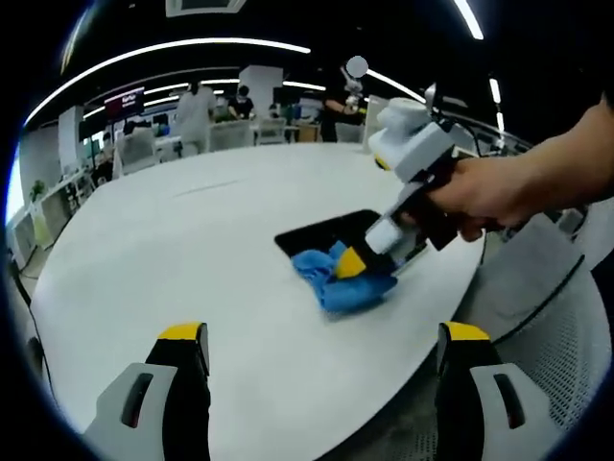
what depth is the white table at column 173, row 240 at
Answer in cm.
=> About 28.7 cm.
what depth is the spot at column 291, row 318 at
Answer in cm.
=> About 20.0 cm.
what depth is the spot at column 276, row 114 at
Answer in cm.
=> About 408.9 cm.
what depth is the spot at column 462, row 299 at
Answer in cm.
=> About 23.3 cm.
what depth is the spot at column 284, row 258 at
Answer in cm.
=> About 28.1 cm.
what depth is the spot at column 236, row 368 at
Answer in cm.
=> About 14.3 cm.
